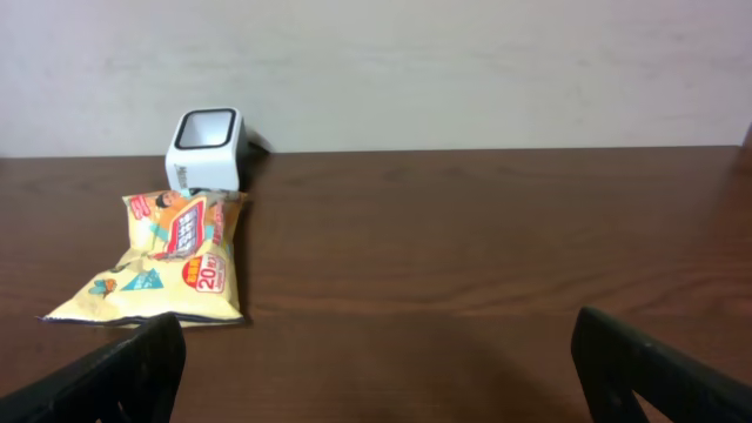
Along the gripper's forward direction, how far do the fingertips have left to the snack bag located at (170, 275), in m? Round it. roughly 0.18 m
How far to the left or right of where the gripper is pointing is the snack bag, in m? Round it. left 0.16 m
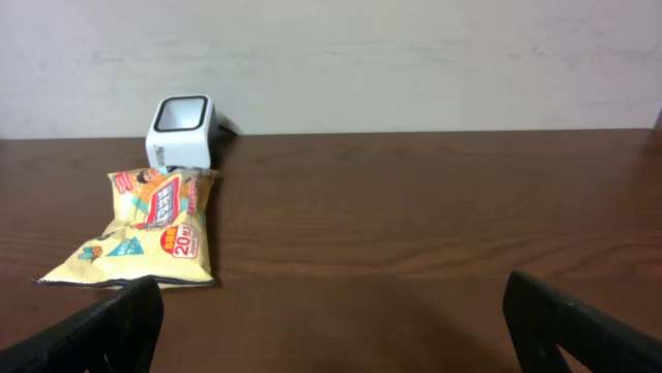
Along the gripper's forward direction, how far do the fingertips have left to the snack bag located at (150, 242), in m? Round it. roughly 0.18 m
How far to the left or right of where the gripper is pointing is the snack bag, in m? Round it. left 0.16 m
